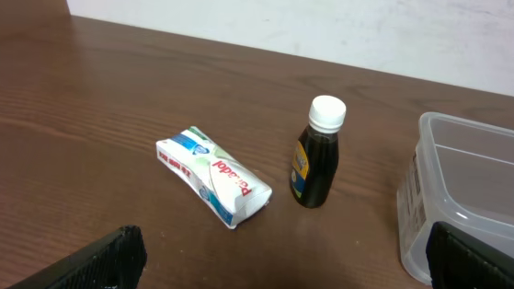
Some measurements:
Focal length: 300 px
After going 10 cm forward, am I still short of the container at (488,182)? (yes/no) yes
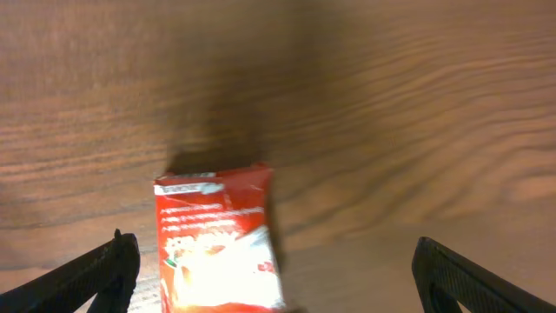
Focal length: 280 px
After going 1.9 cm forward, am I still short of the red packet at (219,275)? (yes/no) yes
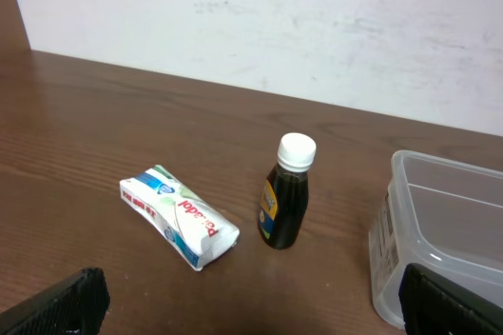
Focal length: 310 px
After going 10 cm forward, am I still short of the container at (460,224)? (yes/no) yes
